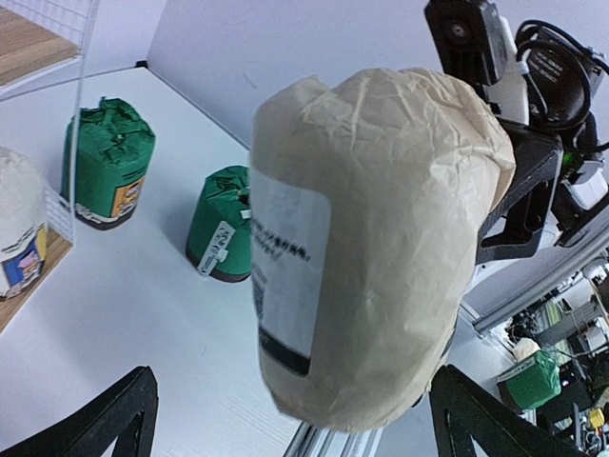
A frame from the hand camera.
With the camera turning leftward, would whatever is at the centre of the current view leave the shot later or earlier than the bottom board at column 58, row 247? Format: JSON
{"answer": "earlier"}
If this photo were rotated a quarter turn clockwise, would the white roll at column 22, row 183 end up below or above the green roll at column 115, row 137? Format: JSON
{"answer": "above"}
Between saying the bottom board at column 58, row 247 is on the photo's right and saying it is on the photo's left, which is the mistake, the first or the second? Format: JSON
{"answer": "the first"}
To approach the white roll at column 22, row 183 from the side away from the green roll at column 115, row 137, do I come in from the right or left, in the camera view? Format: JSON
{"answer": "left"}
